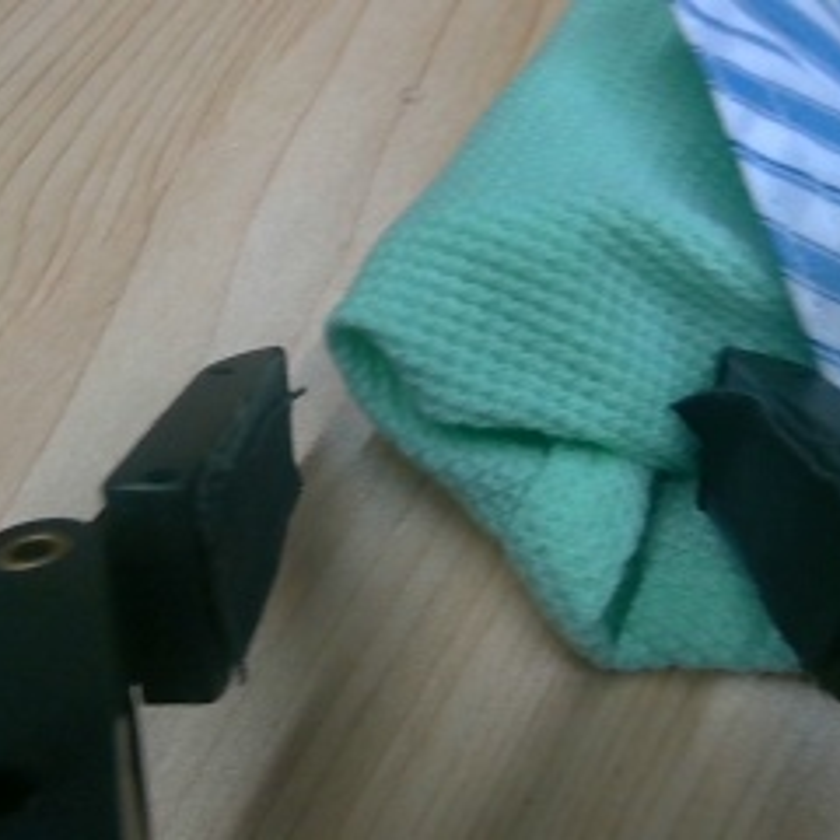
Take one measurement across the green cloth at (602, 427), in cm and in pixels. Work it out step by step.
True size ≈ 7.5 cm
Edges: (481, 123), (698, 666)
Apparent size = √((698 − 481)² + (666 − 123)²) = 585 px
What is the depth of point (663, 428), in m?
0.089
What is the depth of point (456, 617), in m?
0.102
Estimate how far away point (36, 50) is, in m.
0.140
